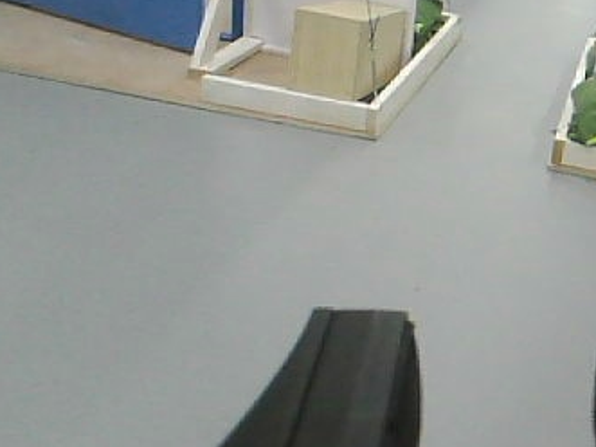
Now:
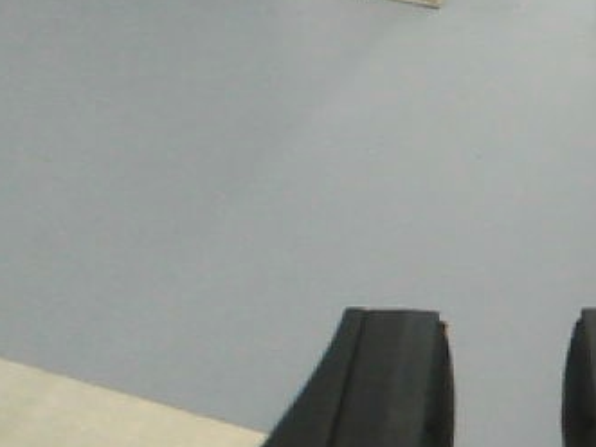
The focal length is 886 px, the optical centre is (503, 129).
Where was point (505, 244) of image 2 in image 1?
[445, 381]
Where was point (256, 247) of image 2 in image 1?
[178, 394]
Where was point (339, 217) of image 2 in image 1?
[269, 358]
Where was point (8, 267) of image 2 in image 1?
out of view
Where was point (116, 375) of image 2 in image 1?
out of view
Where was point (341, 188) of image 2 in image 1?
[272, 327]
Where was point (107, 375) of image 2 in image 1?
out of view
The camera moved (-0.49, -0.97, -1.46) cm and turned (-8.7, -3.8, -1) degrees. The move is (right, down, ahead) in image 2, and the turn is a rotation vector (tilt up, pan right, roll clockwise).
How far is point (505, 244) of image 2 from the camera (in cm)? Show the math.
Match in image 1: (445, 381)
Lens distortion: small
Corrected for the turn = (445, 381) rotated by (8.7, 3.8, 1) degrees = (502, 240)
Disparity in y = 240 - 244 = -4 px, too small to triangulate
Depth ≈ 169.0 cm
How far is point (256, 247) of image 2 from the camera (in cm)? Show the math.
Match in image 1: (178, 394)
Lens distortion: small
Corrected for the turn = (178, 394) rotated by (8.7, 3.8, 1) degrees = (249, 244)
Disparity in x = 249 - 256 = -7 px, too small to triangulate
Depth ≈ 160.1 cm
